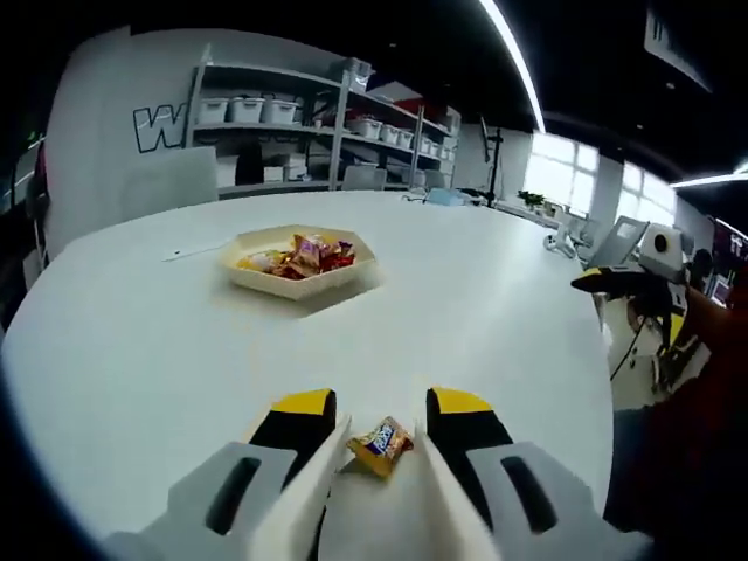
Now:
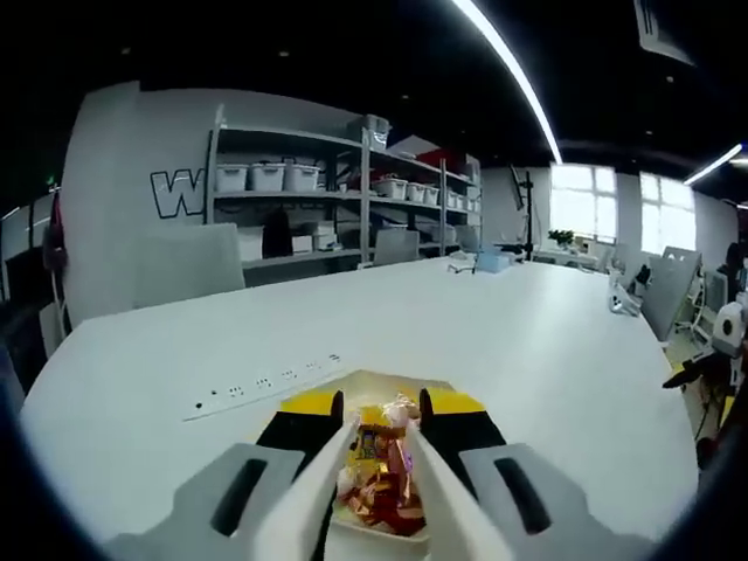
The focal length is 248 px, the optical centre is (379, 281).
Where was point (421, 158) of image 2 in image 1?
[399, 103]
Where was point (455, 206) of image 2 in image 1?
[428, 152]
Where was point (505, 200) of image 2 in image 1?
[477, 152]
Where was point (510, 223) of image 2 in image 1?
[479, 175]
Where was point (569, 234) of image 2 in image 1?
[539, 198]
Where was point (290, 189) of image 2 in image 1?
[267, 122]
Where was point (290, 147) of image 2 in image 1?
[271, 85]
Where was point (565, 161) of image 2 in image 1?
[548, 131]
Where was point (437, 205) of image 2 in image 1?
[410, 148]
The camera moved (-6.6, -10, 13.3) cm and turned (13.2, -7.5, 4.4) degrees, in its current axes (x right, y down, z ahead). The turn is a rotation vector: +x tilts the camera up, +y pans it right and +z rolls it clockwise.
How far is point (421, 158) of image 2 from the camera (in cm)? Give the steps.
Match in image 1: (399, 103)
Lens distortion: too large to triangulate
Depth ≈ 359.0 cm
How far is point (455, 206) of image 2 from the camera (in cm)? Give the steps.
Match in image 1: (428, 152)
Lens distortion: too large to triangulate
Depth ≈ 365.5 cm
